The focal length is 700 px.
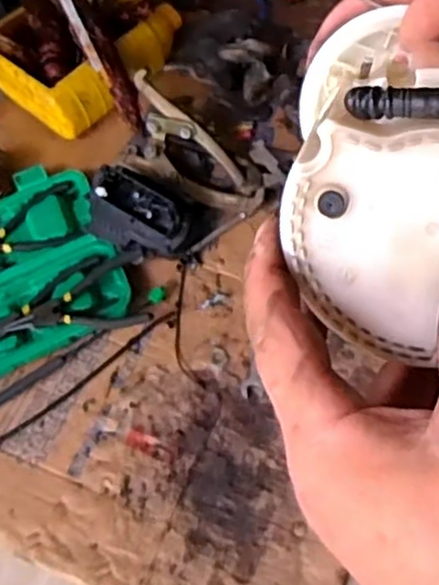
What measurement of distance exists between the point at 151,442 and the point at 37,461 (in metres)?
0.117

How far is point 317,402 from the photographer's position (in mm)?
198

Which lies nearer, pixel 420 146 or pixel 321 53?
pixel 420 146

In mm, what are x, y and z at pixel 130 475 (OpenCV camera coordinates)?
(-85, 178, 755)

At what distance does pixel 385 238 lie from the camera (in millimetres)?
221

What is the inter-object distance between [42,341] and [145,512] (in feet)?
0.698

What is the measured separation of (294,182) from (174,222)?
569 millimetres

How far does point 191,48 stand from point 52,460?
0.547 m

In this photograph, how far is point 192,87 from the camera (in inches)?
37.59

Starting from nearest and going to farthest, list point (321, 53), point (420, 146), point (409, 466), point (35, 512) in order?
1. point (409, 466)
2. point (420, 146)
3. point (321, 53)
4. point (35, 512)

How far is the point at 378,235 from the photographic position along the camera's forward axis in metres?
0.222

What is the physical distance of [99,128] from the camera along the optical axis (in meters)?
0.942

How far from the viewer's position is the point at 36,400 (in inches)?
31.59

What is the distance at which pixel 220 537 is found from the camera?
2.353ft

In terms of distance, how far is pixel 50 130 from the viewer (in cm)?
94.7

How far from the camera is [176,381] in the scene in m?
0.782

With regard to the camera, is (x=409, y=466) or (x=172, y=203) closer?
(x=409, y=466)

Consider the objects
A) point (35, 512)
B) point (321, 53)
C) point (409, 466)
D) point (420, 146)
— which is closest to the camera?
point (409, 466)

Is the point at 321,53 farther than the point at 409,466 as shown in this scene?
Yes

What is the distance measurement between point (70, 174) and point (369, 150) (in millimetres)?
730

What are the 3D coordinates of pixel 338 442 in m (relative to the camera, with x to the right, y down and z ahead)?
(0.032, 0.038, 0.190)

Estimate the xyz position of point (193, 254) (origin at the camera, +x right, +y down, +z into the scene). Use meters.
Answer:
(-0.030, -0.048, 0.833)

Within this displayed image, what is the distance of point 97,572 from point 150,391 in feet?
0.561
